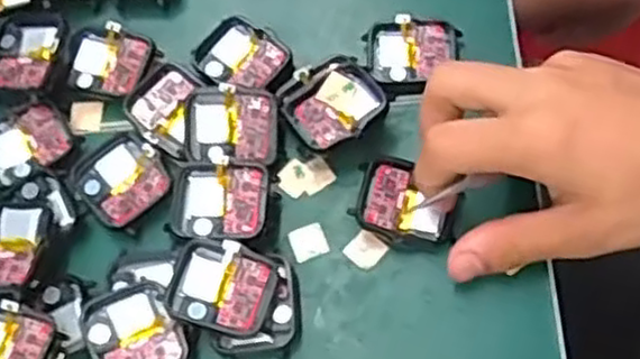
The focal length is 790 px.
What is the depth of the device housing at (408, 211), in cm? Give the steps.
Opposite edges: (361, 185), (452, 230)
Actual size ≈ 4.6 cm
Size in pixels = √((452 - 361)² + (230 - 185)²) = 102 px
Depth = focal length × actual size / size in pixels = 790 × 4.6 / 102 = 35.6 cm
